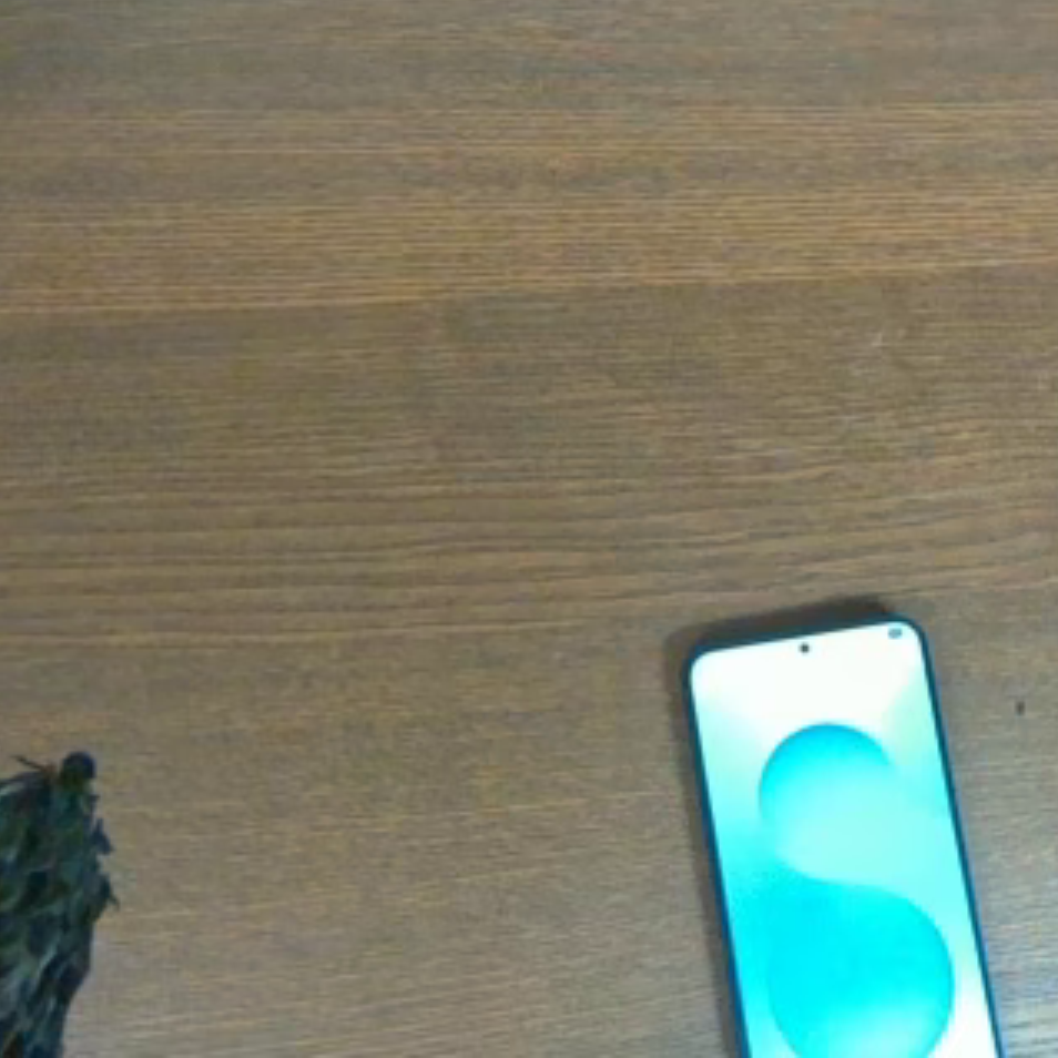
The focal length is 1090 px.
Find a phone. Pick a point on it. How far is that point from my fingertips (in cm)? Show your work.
Where the fingertips would meet: pixel (606, 843), depth ≈ 9.5 cm
Phone: pixel (850, 906), depth ≈ 31.8 cm
Forward = object depth - fingertip depth = 31.8 - 9.5 = 22.3 cm
Right of the fingertips ≈ 6.9 cm
Down from the fingertips ≈ 9.8 cm
Total distance = sqrt(forward^2 + right^2 + down^2) = sqrt(22.3^2 + 6.9^2 + 9.8^2) = 25.3 cm
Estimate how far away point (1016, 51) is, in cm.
37.9
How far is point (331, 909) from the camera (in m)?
0.313
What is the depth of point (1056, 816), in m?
0.336
